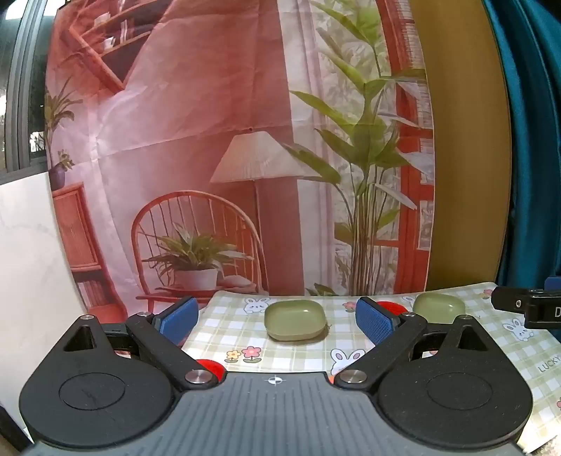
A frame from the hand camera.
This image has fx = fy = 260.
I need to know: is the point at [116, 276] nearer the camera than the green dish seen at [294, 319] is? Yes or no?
No
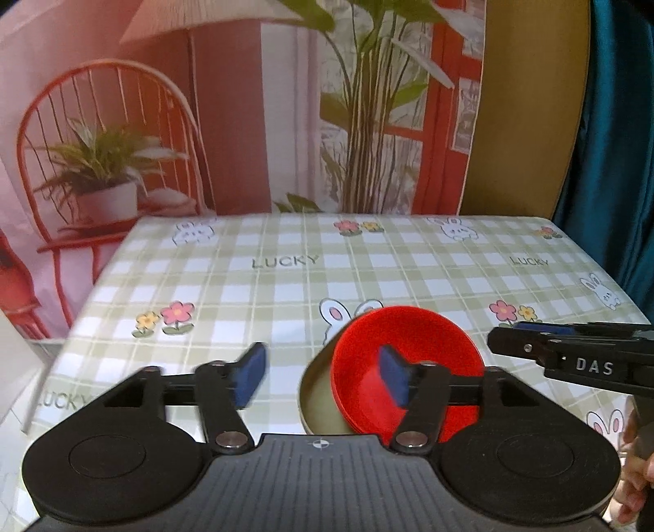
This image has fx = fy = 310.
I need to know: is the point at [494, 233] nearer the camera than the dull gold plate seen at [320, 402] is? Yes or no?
No
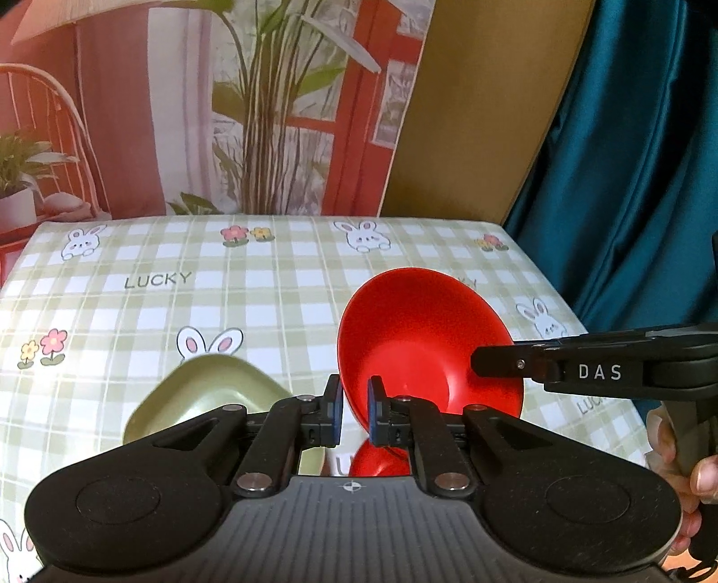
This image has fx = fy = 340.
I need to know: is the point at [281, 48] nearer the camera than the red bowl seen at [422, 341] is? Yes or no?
No
